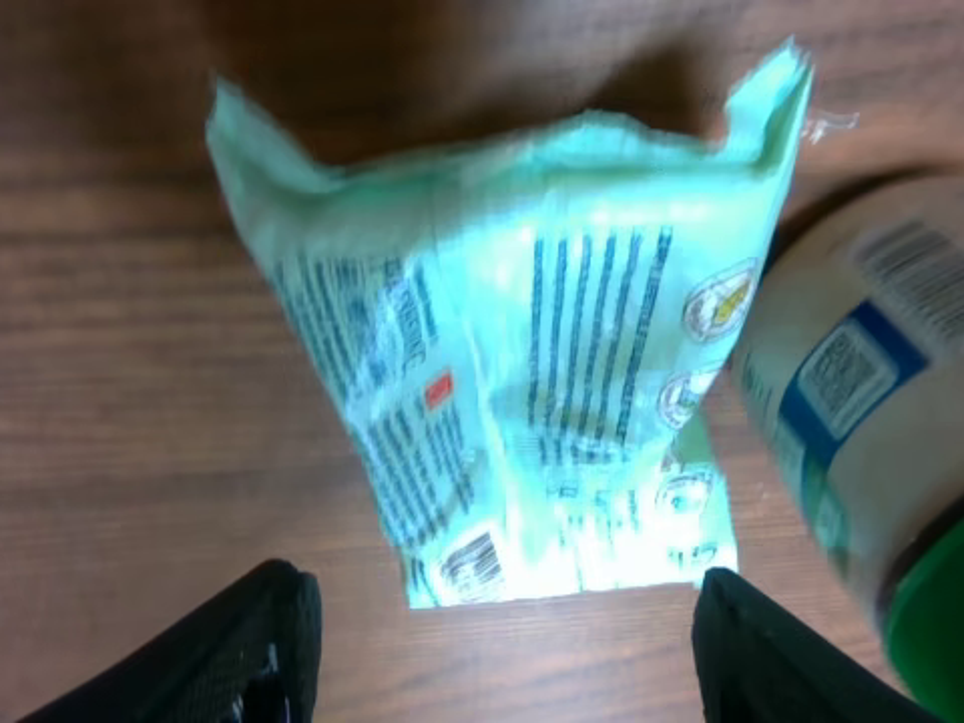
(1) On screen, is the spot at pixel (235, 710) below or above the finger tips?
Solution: below
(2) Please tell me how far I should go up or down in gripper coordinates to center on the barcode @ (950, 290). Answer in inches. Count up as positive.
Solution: 1.6
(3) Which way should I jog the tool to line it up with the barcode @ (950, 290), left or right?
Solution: right
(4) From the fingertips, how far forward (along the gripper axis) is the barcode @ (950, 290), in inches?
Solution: 0.7
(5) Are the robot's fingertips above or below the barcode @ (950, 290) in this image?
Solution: below
